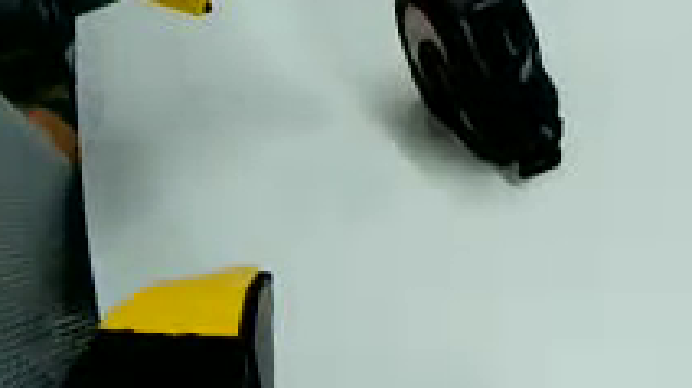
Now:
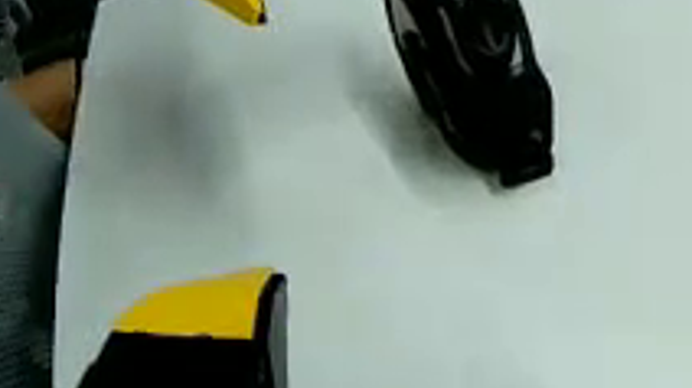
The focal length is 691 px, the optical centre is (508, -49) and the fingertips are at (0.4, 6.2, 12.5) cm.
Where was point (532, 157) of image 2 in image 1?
[542, 151]
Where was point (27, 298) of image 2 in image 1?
[66, 318]
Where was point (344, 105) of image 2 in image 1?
[355, 114]
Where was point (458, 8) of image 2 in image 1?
[479, 19]
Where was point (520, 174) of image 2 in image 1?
[533, 166]
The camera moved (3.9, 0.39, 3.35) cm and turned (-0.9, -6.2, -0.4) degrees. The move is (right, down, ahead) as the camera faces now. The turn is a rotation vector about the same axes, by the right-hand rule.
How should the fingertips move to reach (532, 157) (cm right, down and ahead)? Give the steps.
In image 1: (542, 151)
Lens distortion: small
Without the rotation = (542, 151) rotated by (0.9, 6.2, 0.4) degrees = (616, 142)
Parallax in x = 616 - 532 = 84 px
Pixels from centre = 616 - 508 = 108 px
Depth = (focal length × move right - pixels from centre × move ahead) / parallax = (691 × 3.9 - 108 × 3.35) / 84 = (2694.9 - 361.8) / 84 = 2333.1 / 84 = 27.8 cm
Right of the camera ≈ 1.0 cm
Down from the camera ≈ 8.5 cm
From the fingertips = (right, down, depth) - fingertips = (1.0, 8.5, 27.8) - (0.4, 6.2, 12.5) = (0.6, 2.3, 15.3) cm
Between the fingers? no
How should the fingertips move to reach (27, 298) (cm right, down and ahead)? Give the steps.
In image 1: (66, 318)
Lens distortion: too large to triangulate
Depth by eye ≈ 22.7 cm
Right of the camera ≈ -21.8 cm
Down from the camera ≈ 15.7 cm
From the fingertips = (right, down, depth) - fingertips = (-21.8, 15.7, 22.7) - (0.4, 6.2, 12.5) = (-22.2, 9.5, 10.2) cm
Between the fingers? no
